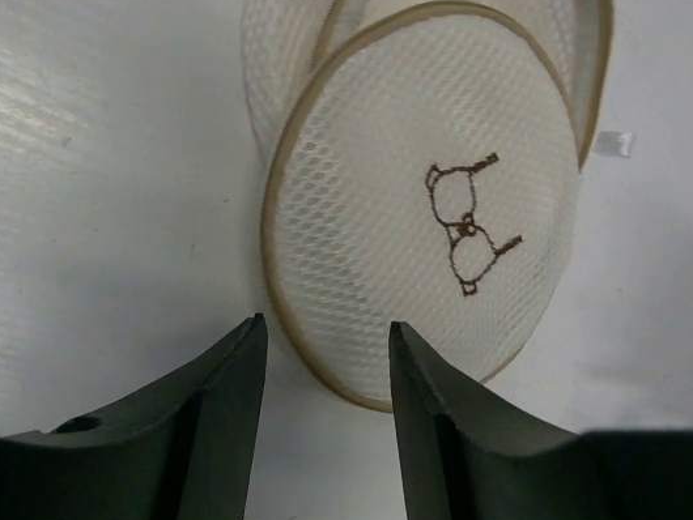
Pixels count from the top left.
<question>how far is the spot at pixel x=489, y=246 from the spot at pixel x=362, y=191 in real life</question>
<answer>~6.5 cm</answer>
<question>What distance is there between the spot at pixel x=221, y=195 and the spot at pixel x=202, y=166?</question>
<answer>~1.2 cm</answer>
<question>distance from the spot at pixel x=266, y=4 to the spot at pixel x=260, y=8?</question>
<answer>~0.3 cm</answer>
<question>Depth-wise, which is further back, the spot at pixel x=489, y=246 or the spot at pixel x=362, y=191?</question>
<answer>The spot at pixel x=489, y=246</answer>
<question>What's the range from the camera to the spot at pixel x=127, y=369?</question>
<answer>~17.4 cm</answer>
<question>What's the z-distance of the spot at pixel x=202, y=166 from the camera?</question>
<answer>~18.3 cm</answer>
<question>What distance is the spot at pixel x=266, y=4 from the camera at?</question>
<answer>~19.0 cm</answer>
